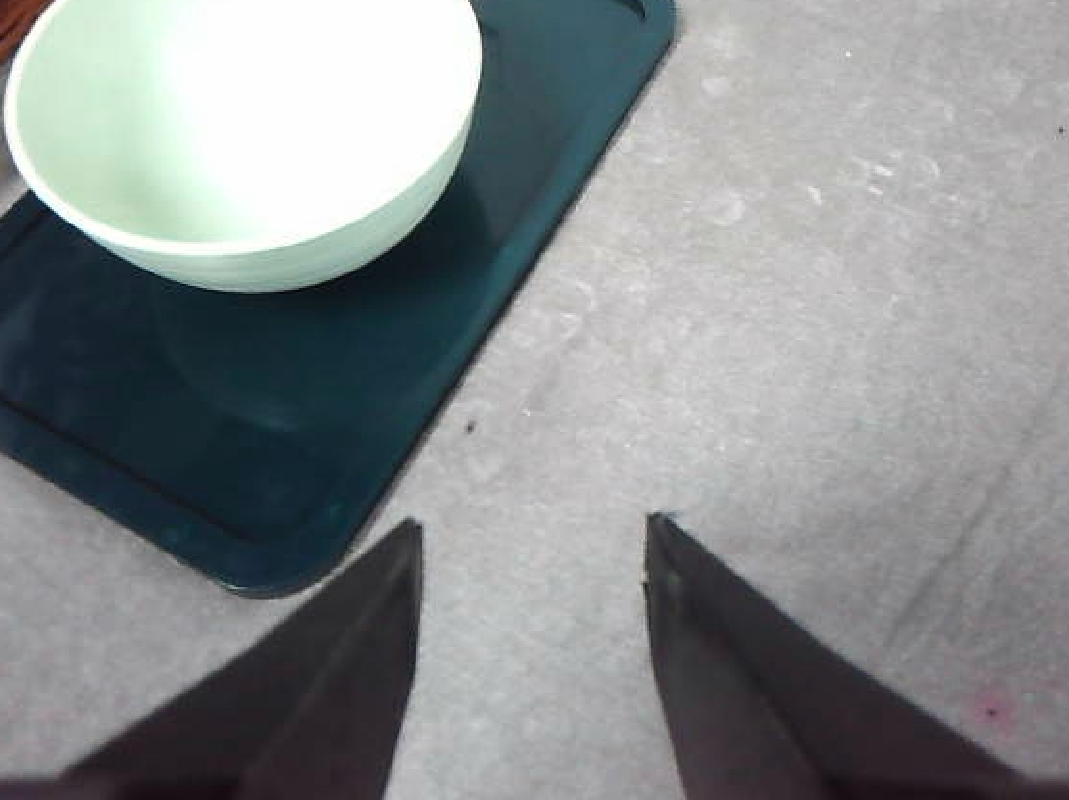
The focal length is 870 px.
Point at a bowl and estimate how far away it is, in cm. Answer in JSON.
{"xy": [238, 104], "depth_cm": 29.5}
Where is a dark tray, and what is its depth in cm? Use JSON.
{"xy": [238, 426], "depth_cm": 25.7}
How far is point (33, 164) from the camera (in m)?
0.227
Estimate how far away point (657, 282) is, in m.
0.283
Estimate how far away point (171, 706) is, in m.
0.077
